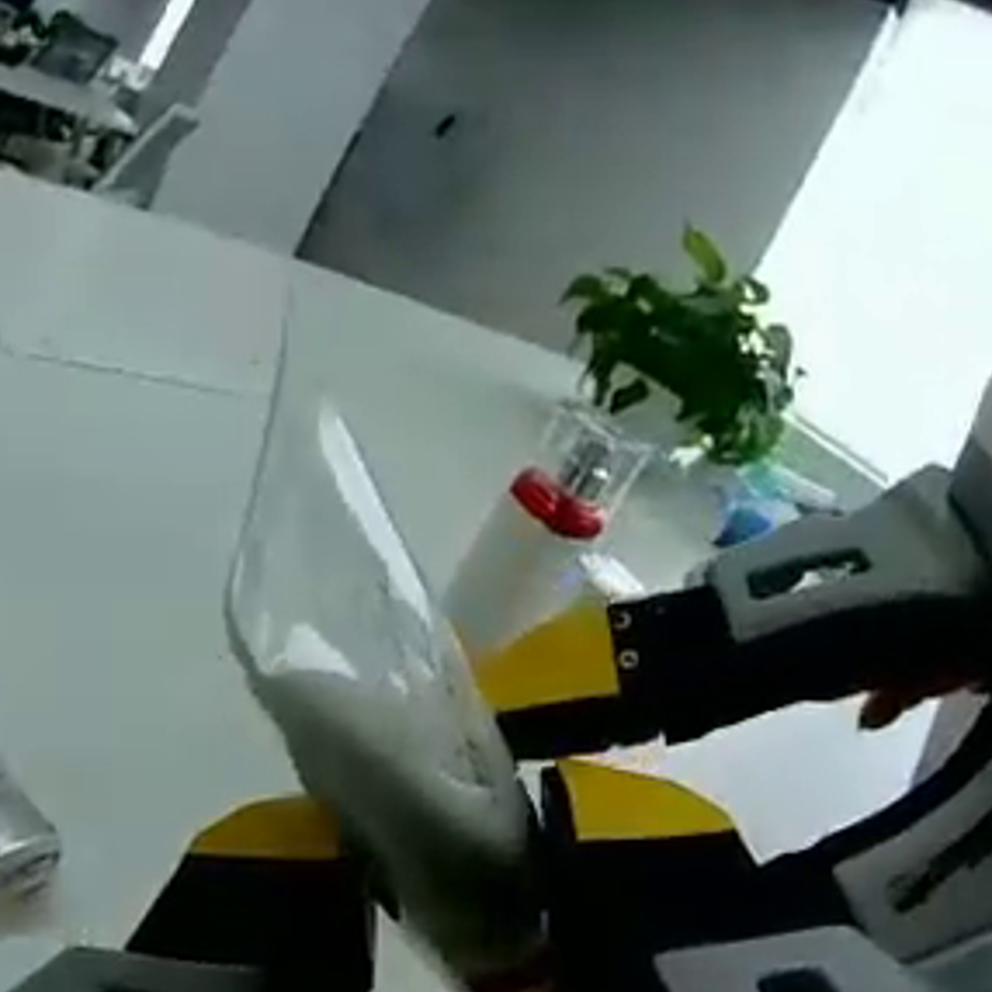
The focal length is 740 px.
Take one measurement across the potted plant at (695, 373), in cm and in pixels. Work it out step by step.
Actual size ≈ 31.5 cm
Edges: (650, 274), (736, 464)
Size in the image = sqrt((736 - 650)^2 + (464 - 274)^2) = 209 px
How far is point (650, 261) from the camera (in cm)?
279.4
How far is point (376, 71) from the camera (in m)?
2.923
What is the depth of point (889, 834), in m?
0.093
